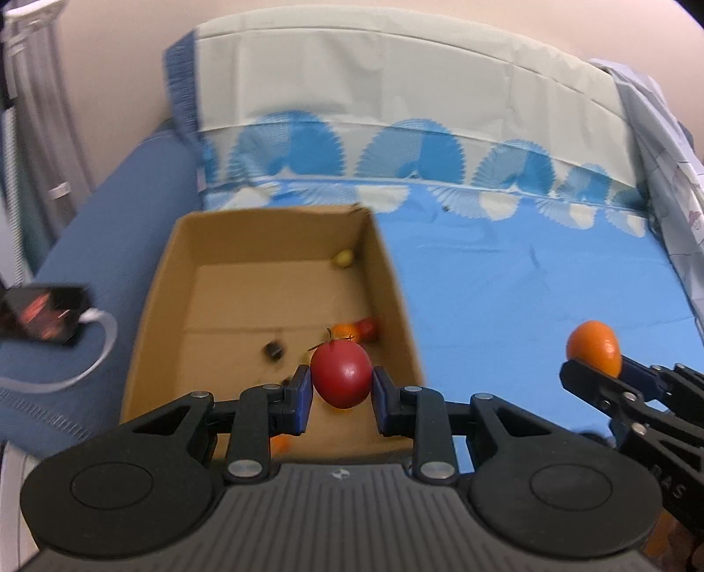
| deeper of the surface at column 366, row 387 and the surface at column 459, row 164 | surface at column 459, row 164 |
| less depth (the surface at column 330, row 37 vs the surface at column 288, row 160) | surface at column 330, row 37 |
| the surface at column 581, row 119 z-depth (m) | 0.64 |
| distance the surface at column 408, row 193 to the surface at column 366, row 387 (m) | 0.63 |
| the surface at column 245, row 152 observed depth (m) | 0.63 |
| range to the surface at column 408, row 193 (m) | 0.69 |
